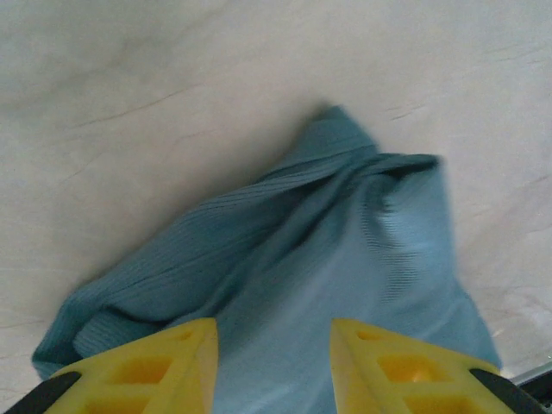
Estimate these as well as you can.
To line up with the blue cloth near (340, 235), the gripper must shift right.
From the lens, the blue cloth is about 12.5cm away.
